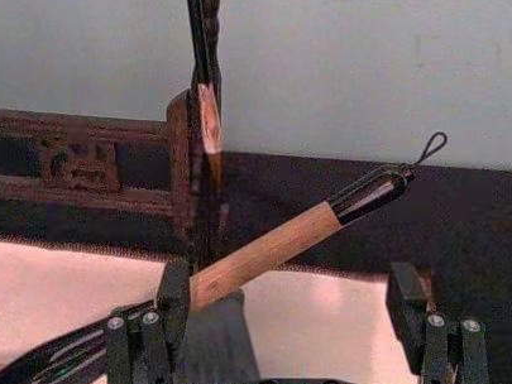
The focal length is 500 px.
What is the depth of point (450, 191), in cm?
40.0
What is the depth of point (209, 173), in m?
0.265
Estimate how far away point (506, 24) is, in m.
0.385
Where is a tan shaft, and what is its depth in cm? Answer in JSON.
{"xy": [310, 228], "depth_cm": 19.9}
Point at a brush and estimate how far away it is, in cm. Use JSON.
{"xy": [51, 373], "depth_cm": 18.9}
